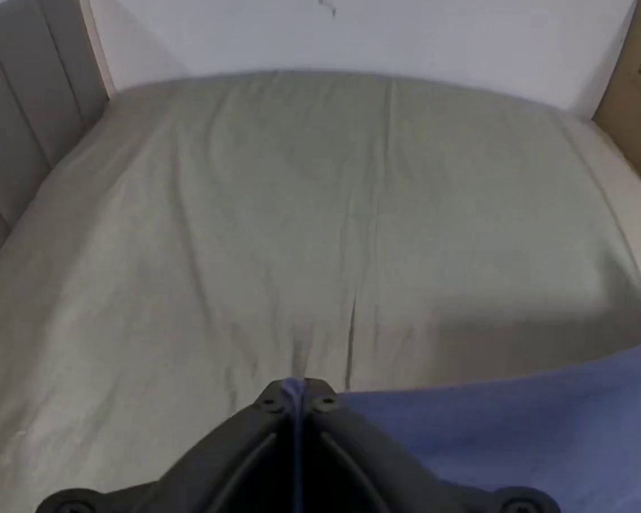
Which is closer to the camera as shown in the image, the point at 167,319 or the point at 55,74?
the point at 167,319

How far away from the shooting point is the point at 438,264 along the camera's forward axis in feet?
1.20

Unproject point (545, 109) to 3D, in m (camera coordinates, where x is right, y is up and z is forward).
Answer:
(0.648, 0.409, 0.711)

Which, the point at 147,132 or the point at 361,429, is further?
the point at 147,132

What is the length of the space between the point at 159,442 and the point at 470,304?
1.134 ft

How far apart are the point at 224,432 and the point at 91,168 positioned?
57.0 centimetres

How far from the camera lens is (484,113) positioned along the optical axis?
62.1 cm

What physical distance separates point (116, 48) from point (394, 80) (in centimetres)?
70.7

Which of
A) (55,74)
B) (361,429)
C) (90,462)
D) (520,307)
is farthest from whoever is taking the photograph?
(55,74)

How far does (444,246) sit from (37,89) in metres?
0.76

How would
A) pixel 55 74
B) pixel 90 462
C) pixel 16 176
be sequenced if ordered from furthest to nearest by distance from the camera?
pixel 55 74 > pixel 16 176 > pixel 90 462

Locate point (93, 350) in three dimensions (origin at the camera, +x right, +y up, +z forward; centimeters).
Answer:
(-23.8, -10.2, 27.5)

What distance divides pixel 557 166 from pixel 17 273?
95.8 cm

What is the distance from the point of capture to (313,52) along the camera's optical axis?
67.3 cm

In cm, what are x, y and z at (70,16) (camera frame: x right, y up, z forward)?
(-54.4, 53.8, 42.8)

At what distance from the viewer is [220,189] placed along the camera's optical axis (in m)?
0.42

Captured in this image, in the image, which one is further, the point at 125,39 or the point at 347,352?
the point at 125,39

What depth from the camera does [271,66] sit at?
0.69m

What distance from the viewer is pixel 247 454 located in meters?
0.07

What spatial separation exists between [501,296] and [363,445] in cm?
33.8

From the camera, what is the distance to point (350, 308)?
0.33m

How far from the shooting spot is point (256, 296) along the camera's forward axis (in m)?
0.33

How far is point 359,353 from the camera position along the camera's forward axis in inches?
11.77
